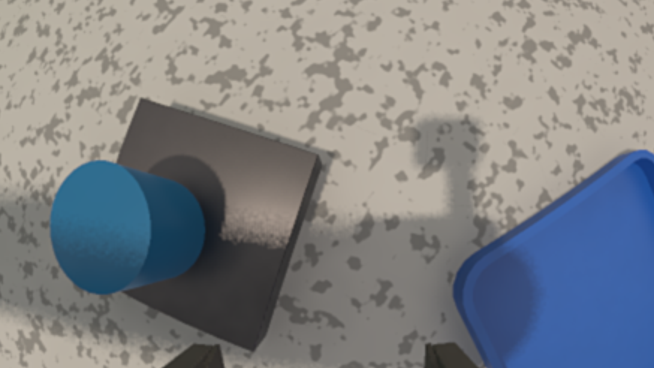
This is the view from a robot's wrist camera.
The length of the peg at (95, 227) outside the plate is 5.4 cm.
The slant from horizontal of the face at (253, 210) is 0 deg.
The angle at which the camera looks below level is 83 deg.
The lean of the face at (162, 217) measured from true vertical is 0 deg.
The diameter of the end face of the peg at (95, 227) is 5.0 cm.
